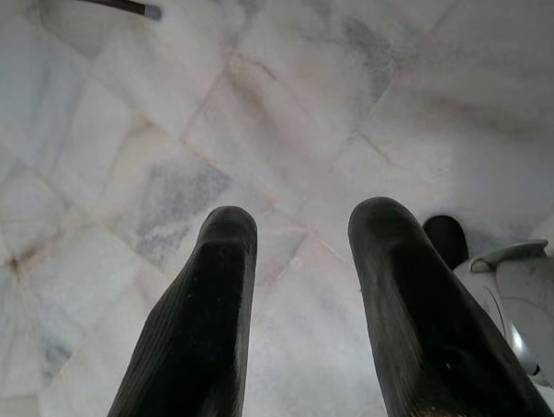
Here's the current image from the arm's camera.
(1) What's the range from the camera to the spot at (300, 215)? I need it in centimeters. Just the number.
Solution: 68.9
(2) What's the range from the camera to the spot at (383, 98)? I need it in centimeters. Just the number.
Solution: 63.9
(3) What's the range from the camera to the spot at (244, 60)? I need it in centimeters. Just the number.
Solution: 70.8
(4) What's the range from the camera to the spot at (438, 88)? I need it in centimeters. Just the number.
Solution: 61.4
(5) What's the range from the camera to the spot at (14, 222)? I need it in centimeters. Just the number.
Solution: 90.6
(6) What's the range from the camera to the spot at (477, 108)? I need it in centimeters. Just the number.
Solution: 60.0
